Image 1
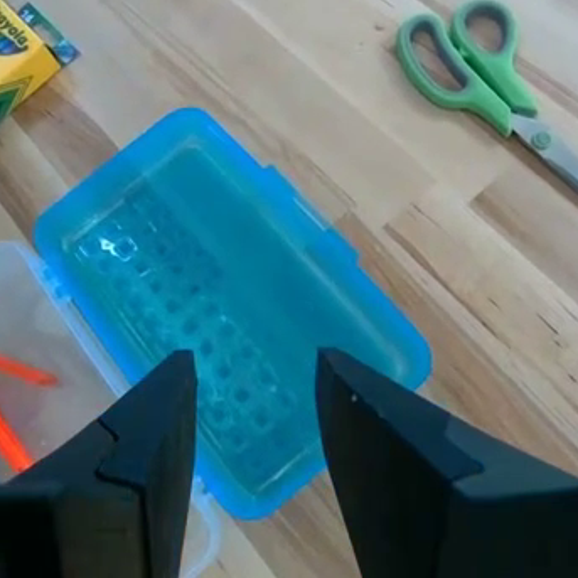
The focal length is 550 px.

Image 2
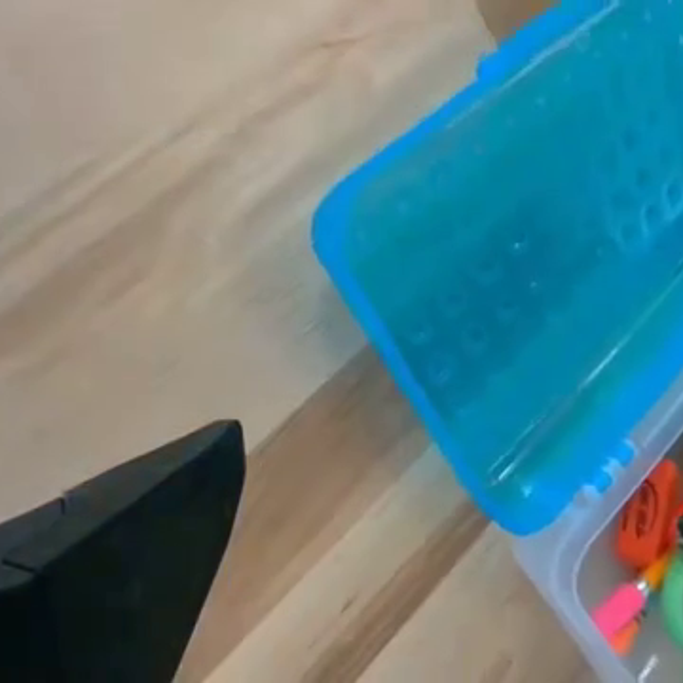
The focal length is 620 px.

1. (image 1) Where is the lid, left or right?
left
